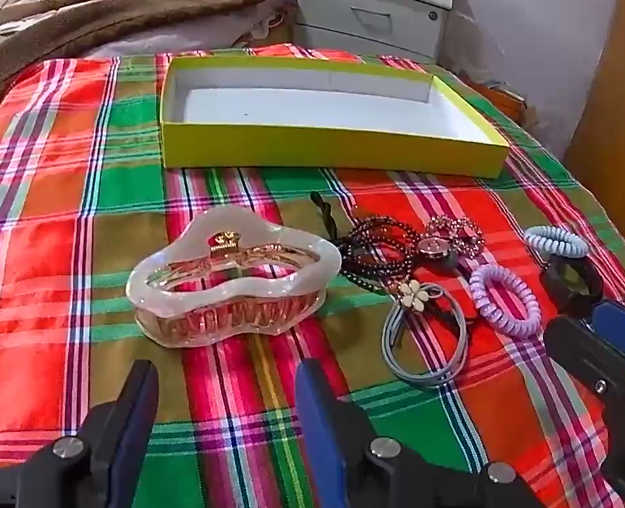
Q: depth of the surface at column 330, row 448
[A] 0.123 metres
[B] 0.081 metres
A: B
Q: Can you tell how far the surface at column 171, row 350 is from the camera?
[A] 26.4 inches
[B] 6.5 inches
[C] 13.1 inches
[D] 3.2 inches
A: B
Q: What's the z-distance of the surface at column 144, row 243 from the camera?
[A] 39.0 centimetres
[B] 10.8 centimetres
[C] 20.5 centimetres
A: C
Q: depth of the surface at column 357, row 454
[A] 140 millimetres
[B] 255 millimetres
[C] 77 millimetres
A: C
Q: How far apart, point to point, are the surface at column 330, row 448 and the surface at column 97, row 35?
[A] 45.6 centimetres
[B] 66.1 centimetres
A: B
